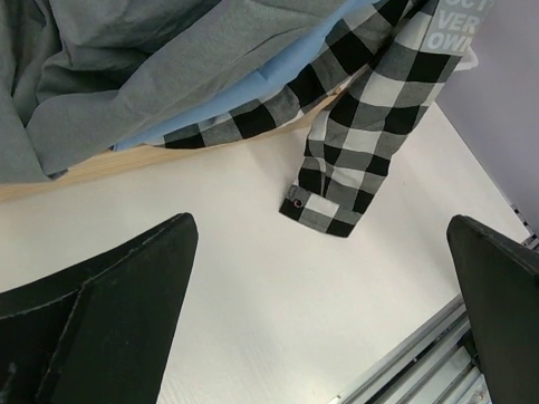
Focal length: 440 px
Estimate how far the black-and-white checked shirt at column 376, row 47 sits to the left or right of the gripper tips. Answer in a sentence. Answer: The side-to-side move that centers the gripper on the black-and-white checked shirt is 47 mm right.
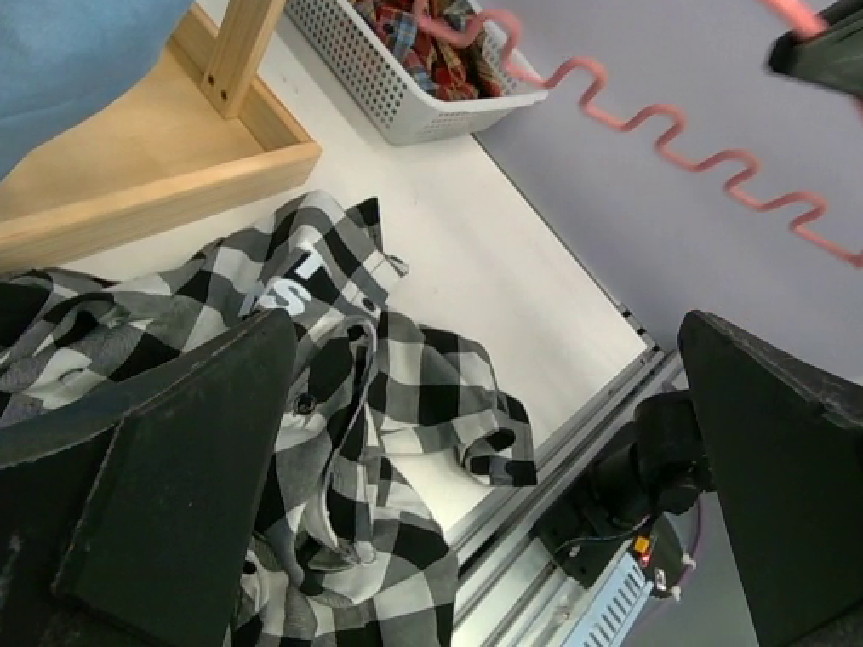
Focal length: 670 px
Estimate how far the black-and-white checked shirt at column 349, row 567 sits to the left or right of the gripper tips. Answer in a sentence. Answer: The side-to-side move that centers the gripper on the black-and-white checked shirt is 95 mm left.
